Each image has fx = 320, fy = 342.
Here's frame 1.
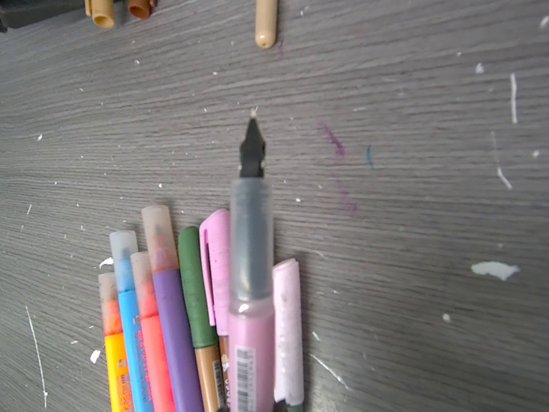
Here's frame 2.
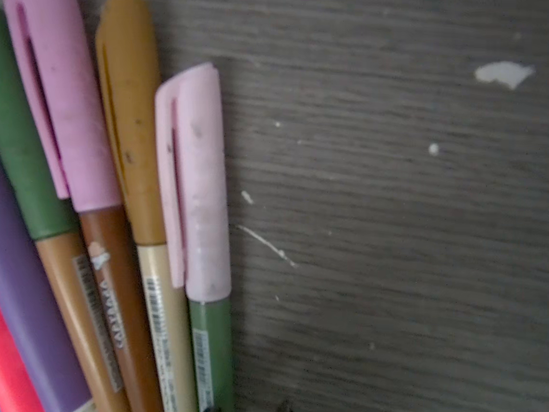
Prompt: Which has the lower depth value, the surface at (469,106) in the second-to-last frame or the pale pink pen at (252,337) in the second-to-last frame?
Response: the pale pink pen at (252,337) in the second-to-last frame

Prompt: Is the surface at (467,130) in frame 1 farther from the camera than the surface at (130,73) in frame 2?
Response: yes

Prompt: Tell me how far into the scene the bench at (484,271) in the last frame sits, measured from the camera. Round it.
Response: 9 cm

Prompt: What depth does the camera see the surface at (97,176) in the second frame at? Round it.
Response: 9 cm

